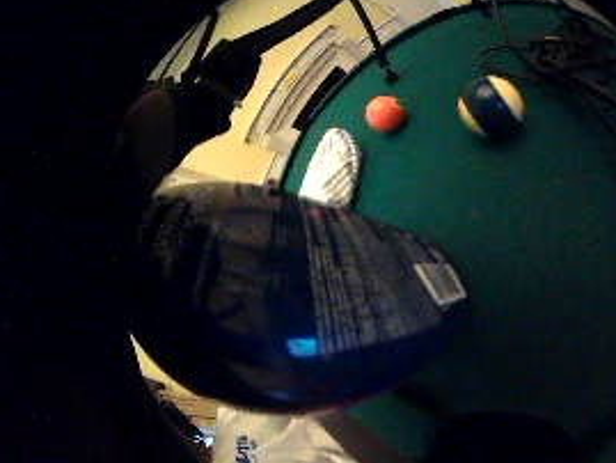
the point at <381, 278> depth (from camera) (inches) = 2.8
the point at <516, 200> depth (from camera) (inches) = 2.5
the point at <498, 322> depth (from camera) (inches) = 2.3
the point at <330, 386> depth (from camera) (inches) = 1.6
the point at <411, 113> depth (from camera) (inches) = 8.4
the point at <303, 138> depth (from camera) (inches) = 50.0
